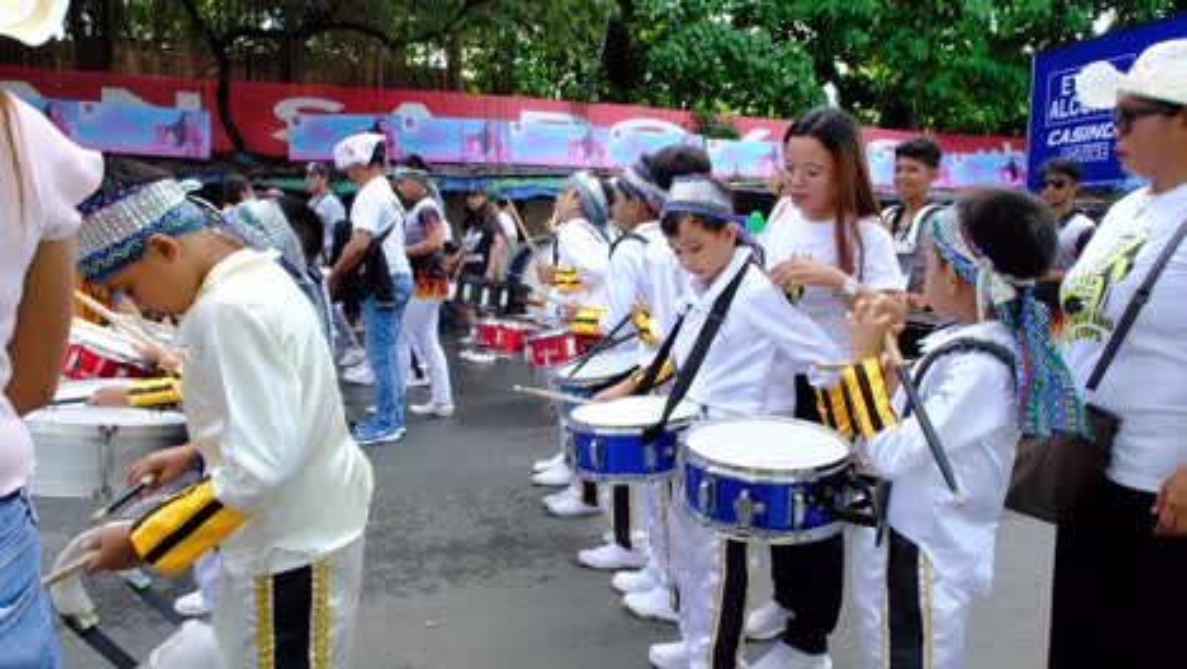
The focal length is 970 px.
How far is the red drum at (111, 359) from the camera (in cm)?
334.2
